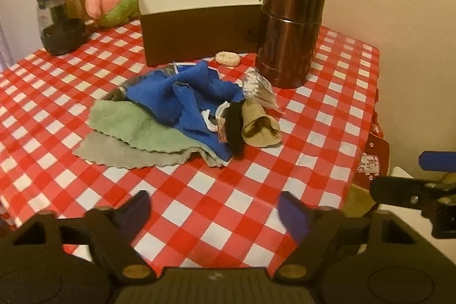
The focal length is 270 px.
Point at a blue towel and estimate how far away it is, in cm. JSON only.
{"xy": [175, 99], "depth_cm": 36.0}
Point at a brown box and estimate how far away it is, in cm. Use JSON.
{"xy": [189, 19], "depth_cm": 48.4}
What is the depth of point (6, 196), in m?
0.297
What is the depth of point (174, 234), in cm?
29.1
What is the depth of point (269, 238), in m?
0.290
